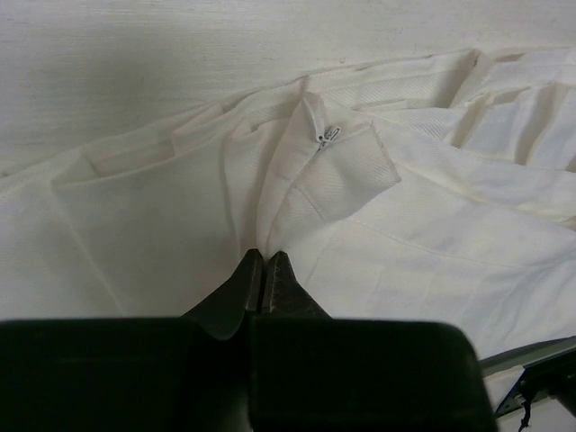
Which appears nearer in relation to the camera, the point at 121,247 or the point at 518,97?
the point at 121,247

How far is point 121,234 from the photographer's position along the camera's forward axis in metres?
0.138

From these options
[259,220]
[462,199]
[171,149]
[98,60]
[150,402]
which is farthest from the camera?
[462,199]

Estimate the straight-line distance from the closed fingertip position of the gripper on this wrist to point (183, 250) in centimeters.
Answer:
3.7

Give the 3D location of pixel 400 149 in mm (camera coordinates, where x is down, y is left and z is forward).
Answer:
(-31, -54, 158)

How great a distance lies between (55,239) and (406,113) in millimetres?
148

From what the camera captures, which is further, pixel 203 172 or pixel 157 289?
pixel 157 289

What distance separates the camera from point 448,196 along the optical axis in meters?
0.185

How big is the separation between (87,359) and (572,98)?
23.0 cm

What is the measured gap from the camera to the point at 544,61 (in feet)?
0.521

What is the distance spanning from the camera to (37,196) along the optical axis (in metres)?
0.120

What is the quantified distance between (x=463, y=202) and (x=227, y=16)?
15.1cm

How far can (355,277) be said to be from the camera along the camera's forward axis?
0.653 feet

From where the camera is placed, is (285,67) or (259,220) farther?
(259,220)

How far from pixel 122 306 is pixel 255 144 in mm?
93

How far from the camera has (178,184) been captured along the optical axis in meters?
0.135

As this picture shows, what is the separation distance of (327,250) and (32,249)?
12.6 centimetres

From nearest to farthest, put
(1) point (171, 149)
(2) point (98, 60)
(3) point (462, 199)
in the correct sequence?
(2) point (98, 60) < (1) point (171, 149) < (3) point (462, 199)

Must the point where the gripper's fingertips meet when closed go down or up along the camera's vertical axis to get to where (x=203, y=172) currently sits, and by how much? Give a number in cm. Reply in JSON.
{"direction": "up", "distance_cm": 3.5}

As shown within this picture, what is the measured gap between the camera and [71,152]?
117mm

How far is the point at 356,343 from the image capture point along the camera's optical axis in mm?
33

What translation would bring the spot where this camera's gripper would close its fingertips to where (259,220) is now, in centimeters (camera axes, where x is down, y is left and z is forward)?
(-1.6, 0.4, 0.2)

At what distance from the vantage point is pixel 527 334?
32.2 centimetres

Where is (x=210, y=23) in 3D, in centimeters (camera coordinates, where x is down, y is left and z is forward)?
(-6.1, 2.2, 11.0)

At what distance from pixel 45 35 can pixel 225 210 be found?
8.1cm

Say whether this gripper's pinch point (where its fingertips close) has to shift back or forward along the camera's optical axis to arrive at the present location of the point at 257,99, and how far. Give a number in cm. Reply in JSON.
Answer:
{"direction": "back", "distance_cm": 2.2}

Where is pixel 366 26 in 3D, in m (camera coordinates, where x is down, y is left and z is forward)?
(-0.069, -0.031, 0.126)
